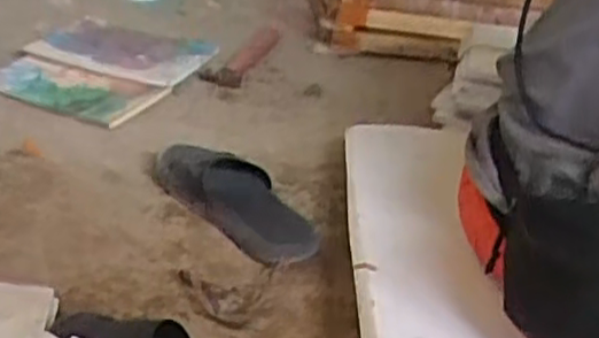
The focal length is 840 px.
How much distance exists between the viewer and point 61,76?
1442mm

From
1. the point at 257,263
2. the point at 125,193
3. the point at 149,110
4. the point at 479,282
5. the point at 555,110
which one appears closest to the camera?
the point at 555,110

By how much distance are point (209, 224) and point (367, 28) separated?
813mm

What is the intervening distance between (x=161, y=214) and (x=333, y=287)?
0.835ft

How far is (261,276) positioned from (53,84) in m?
0.62

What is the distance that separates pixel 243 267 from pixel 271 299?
0.189 ft

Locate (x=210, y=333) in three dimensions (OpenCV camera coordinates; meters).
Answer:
(-0.094, 0.175, 0.880)

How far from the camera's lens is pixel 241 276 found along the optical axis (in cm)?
99.0

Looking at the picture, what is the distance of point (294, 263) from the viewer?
1.03 m

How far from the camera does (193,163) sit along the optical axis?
1.16 meters

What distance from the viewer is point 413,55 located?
1.81 metres

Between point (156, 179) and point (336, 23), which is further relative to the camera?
point (336, 23)

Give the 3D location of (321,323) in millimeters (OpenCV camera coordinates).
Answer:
(25, 174, 943)

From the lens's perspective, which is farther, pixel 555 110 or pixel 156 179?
pixel 156 179

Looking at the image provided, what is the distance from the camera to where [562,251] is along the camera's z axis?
2.429ft

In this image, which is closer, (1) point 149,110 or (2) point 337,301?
(2) point 337,301

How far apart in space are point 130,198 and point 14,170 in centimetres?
16.7

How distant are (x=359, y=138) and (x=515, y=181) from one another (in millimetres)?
344

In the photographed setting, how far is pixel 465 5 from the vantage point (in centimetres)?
172.0

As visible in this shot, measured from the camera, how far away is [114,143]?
1.26 meters

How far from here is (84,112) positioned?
1.40 meters

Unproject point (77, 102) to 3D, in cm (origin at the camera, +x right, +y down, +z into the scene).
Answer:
(-37.7, -11.3, 140.5)

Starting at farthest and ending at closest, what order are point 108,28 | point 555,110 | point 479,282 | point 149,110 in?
point 108,28 > point 149,110 > point 479,282 > point 555,110
